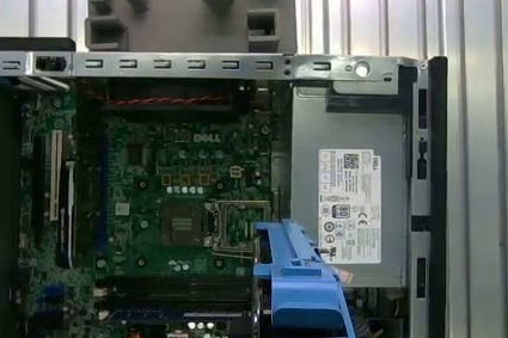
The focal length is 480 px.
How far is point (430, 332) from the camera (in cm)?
30.9
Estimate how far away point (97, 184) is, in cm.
43.3
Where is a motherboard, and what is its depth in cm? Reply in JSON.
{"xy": [145, 198], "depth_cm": 45.8}
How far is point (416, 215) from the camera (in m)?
0.31
